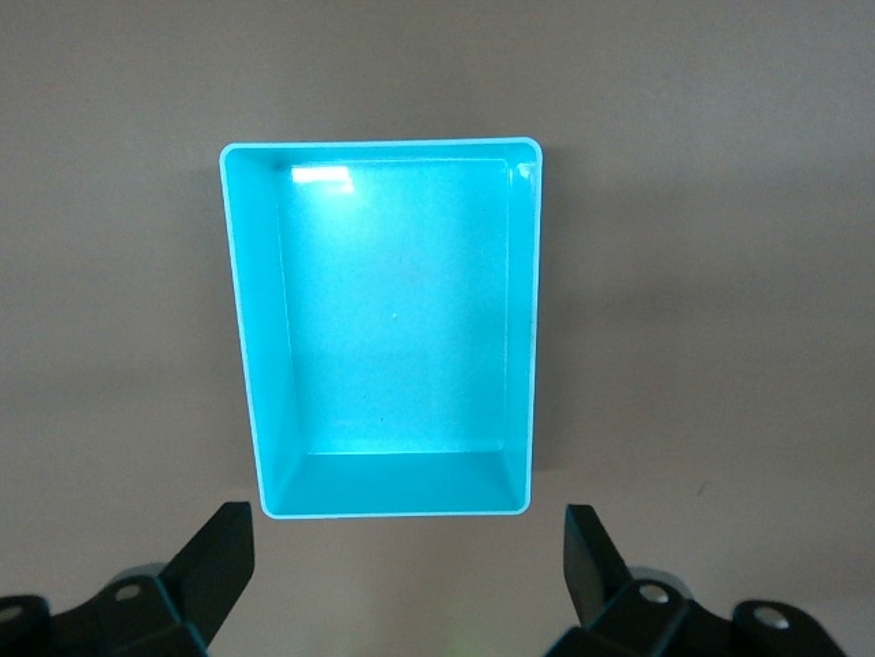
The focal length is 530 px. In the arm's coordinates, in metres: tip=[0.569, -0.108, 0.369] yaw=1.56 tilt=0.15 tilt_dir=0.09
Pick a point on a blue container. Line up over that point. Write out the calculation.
Blue container: at (384, 256)
Going straight down, the gripper lands at: (424, 308)
Offset right in the image ≈ -0.038 m
Offset up in the image ≈ 0.052 m
Image right, in the arm's axes = (cos(yaw), sin(yaw)) = (cos(1.56), sin(1.56)) = (0.011, 1.000)
Image up, in the arm's axes = (-sin(yaw), cos(yaw)) = (-1.000, 0.011)
Move = offset right × image right + offset up × image up = -0.038 × (0.011, 1.000) + 0.052 × (-1.000, 0.011) = (-0.052, -0.037) m
Target = tip + move = (0.569, -0.108) + (-0.052, -0.037) = (0.517, -0.145) m
Distance to move = √((-0.052)² + (-0.037)²) = 0.064 m
Lined up to begin with (within 0.02 m)? 0.064 ≥ 0.02, so no
